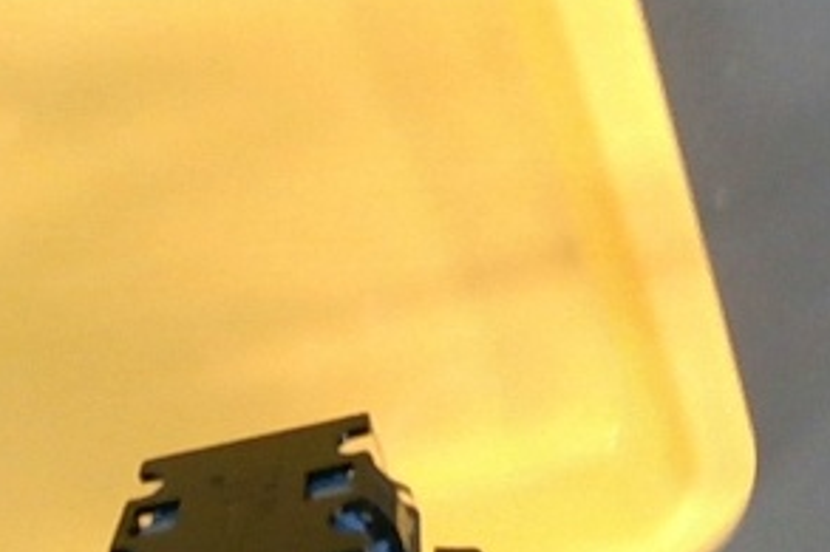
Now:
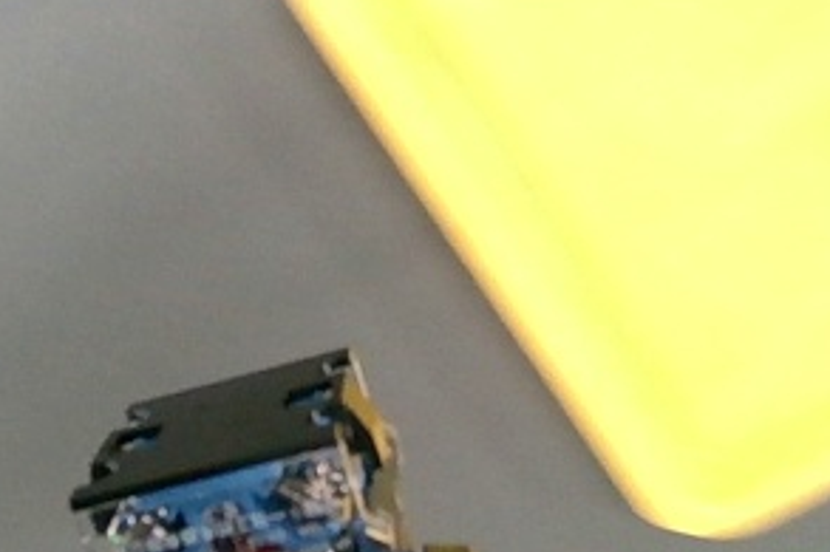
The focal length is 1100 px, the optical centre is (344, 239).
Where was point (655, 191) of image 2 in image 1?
out of view
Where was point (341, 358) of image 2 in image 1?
moved
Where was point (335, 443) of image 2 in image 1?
moved
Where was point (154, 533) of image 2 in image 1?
moved
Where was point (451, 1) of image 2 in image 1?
out of view
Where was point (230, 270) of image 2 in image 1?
out of view
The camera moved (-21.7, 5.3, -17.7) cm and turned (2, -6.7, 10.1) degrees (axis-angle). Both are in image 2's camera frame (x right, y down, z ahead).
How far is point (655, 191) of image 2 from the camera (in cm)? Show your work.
In image 1: out of view, so can't triangulate
Estimated depth ≈ 44.0 cm
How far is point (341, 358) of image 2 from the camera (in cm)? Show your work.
In image 1: it moved, so can't triangulate
Estimated depth ≈ 15.4 cm
